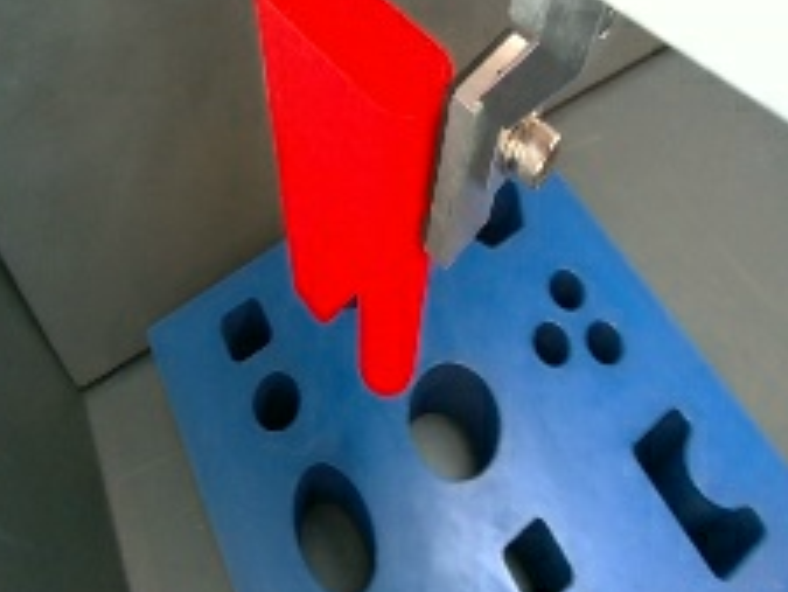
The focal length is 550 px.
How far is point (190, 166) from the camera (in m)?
0.311
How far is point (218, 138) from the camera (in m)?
0.314
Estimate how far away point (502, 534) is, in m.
0.232
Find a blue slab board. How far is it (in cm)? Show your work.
Pixel: (625, 523)
Endpoints: (221, 545), (740, 411)
Apparent size = √((740 - 221)² + (545 - 411)²) = 536 px
True size ≈ 24.1 cm
Distance from the camera = focal length × true size / apparent size = 550 × 24.1 / 536 = 24.7 cm
